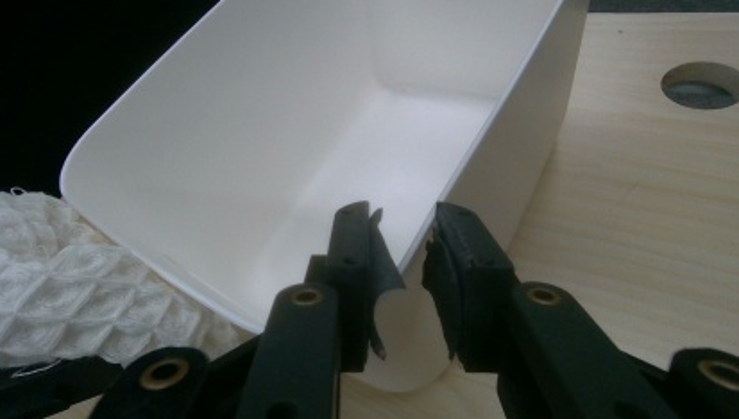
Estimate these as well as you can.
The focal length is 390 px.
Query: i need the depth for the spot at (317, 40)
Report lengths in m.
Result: 0.292 m
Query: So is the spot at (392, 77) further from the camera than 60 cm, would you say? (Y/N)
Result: N
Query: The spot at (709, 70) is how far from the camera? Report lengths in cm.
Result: 28.7 cm
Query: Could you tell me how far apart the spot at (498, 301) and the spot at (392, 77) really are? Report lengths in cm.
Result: 29.9 cm
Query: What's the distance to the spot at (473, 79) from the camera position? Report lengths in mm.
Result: 310 mm
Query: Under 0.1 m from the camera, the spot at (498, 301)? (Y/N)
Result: Y
